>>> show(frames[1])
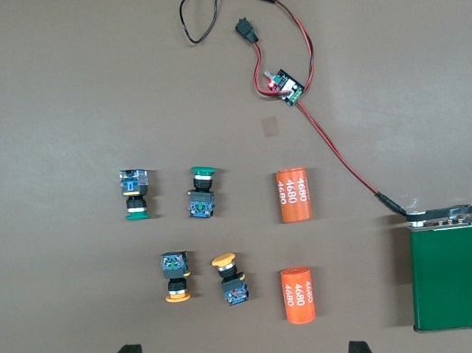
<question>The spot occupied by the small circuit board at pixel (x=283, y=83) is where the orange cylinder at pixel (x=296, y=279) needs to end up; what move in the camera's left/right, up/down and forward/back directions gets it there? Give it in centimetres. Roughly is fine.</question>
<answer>2 to the left, 30 up, 0 back</answer>
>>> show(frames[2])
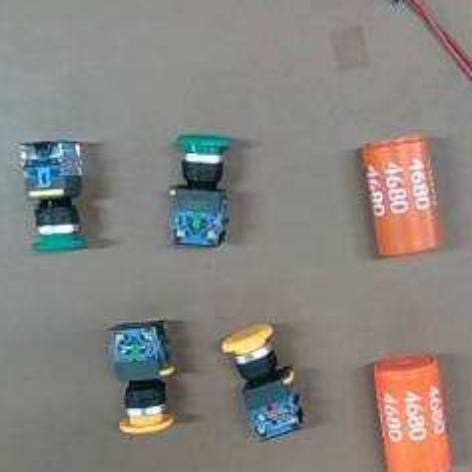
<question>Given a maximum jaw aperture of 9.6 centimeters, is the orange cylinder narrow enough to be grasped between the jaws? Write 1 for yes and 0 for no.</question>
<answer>1</answer>
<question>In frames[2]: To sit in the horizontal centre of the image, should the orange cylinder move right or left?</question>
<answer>left</answer>
